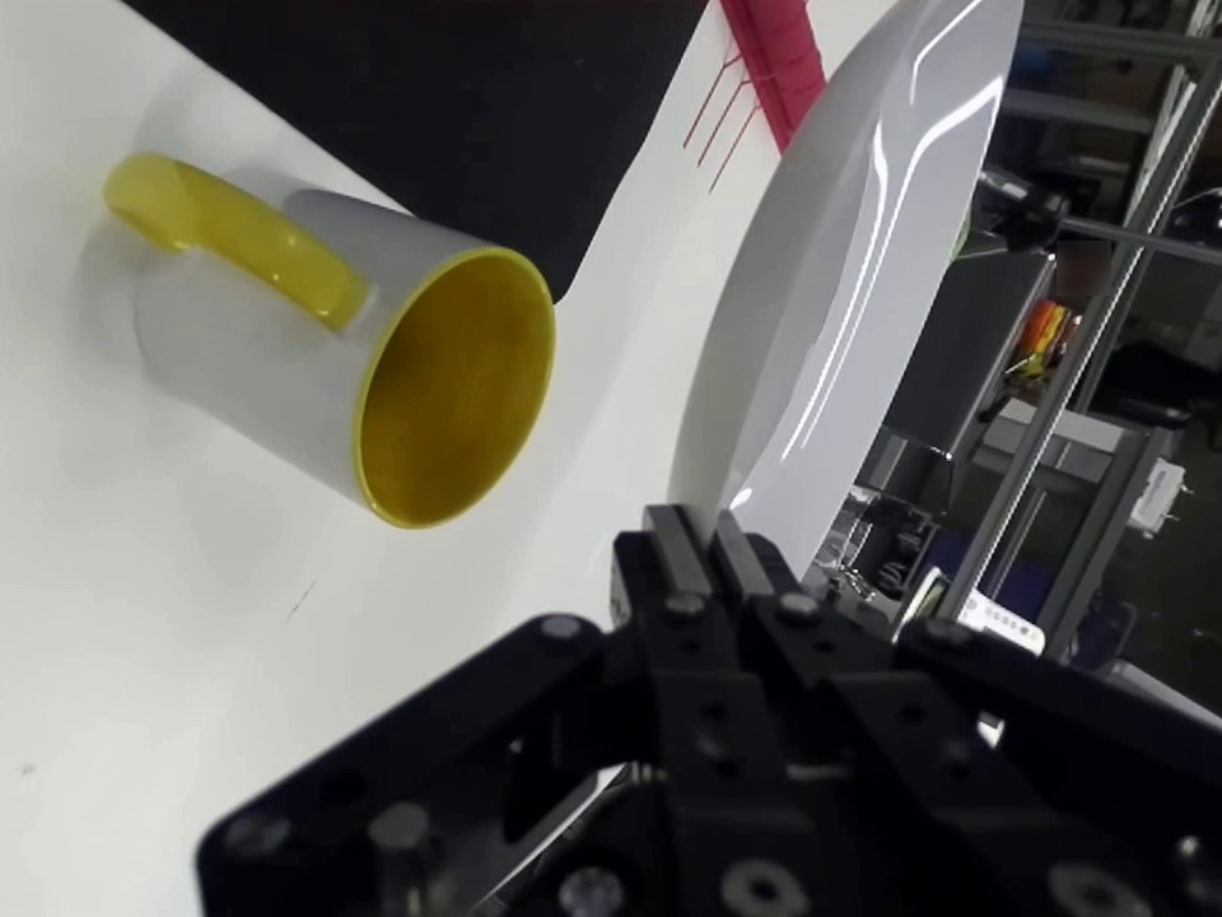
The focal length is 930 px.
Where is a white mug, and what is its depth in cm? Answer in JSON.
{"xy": [343, 322], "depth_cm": 22.0}
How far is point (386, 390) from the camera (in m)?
0.31
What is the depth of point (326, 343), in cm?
22.5
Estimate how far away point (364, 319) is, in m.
0.22
